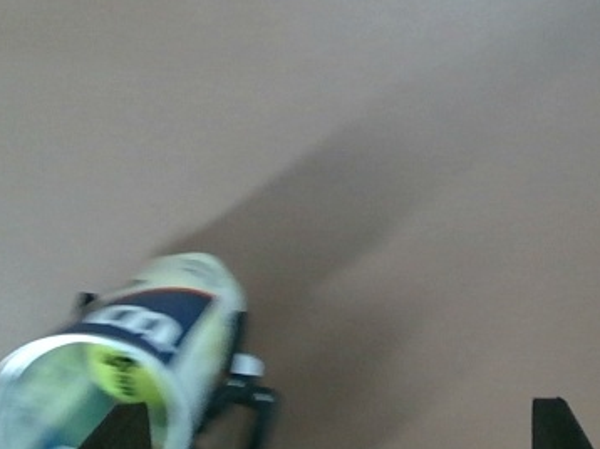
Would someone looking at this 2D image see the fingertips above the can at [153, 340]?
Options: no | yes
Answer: no
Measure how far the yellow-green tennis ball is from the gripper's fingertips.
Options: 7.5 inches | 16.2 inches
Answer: 7.5 inches
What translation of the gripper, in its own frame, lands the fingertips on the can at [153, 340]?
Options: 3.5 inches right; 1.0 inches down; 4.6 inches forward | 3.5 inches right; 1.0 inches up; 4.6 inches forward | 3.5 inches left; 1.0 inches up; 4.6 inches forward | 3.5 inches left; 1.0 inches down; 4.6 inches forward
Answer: 3.5 inches left; 1.0 inches down; 4.6 inches forward
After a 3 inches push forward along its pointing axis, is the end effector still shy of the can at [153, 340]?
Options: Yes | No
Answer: Yes
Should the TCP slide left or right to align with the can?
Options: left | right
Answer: left
